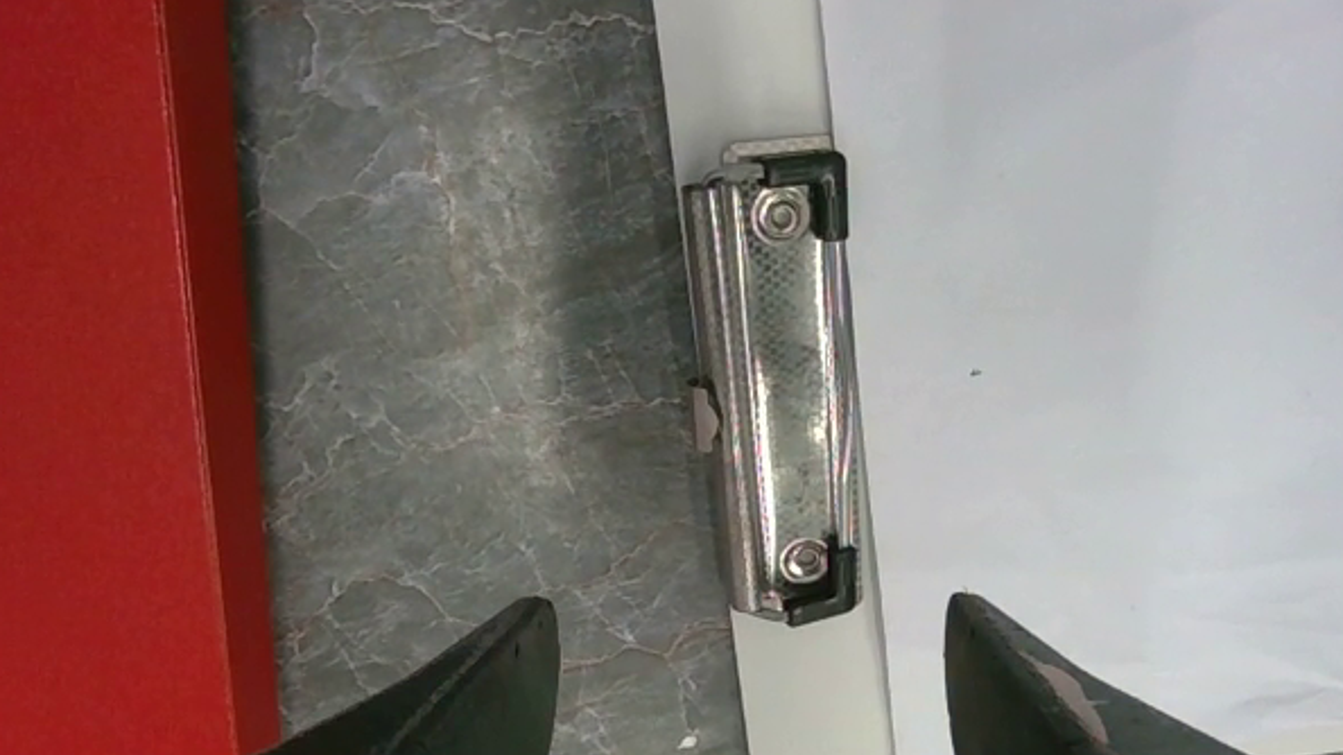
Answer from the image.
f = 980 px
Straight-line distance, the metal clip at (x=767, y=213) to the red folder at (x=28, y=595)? 0.159 m
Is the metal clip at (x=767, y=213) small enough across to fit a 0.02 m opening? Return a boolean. false
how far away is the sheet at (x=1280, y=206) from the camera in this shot 0.186 m
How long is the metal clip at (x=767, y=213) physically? 0.096 m
